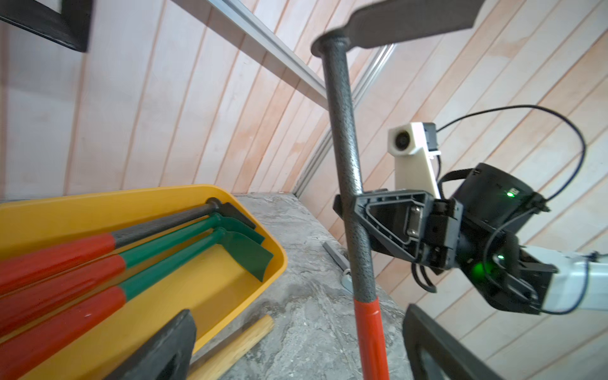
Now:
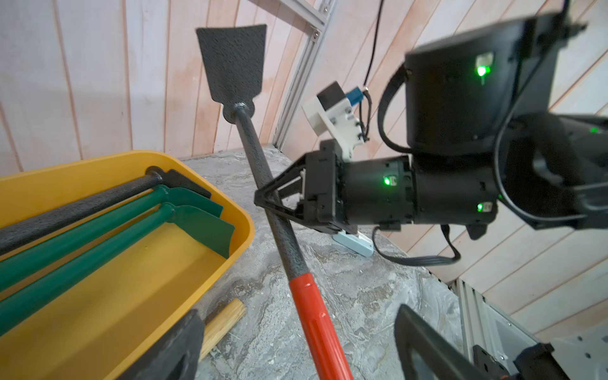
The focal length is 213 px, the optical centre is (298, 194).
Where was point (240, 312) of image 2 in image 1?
[270, 326]
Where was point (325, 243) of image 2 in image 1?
[334, 286]
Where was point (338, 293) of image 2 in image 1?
[345, 332]
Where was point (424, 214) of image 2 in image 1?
moved
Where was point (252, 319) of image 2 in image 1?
[277, 336]
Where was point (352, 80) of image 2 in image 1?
[368, 154]
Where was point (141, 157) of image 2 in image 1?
[207, 189]
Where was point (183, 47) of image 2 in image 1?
[250, 116]
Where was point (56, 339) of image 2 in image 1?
[143, 315]
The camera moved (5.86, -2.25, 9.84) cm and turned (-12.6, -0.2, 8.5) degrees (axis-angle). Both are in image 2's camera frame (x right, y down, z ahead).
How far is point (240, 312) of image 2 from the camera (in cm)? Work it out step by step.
In image 1: (270, 326)
Lens distortion: small, but non-square pixels can throw off triangulation
Depth: about 28.8 cm
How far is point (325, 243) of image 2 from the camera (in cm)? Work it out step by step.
In image 1: (334, 286)
Lens distortion: small, but non-square pixels can throw off triangulation
Depth: about 48.9 cm
